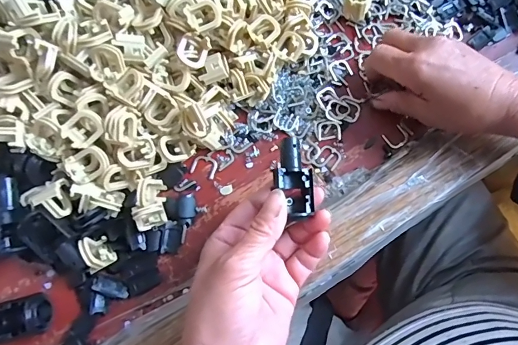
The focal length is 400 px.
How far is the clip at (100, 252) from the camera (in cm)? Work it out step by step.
Edge pixels: (84, 236), (102, 269)
Real span ≈ 2.6 cm
Apparent span = √((102 − 84)² + (269 − 236)²) = 38 px
Distance from the camera = focal length × real span / apparent span = 400 × 2.6 / 38 = 27.4 cm
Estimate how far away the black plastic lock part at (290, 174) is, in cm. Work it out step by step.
Edge pixels: (290, 136), (296, 221)
Real span ≈ 5.5 cm
Apparent span = √((296 − 290)² + (221 − 136)²) = 85 px
Distance from the camera = focal length × real span / apparent span = 400 × 5.5 / 85 = 25.9 cm
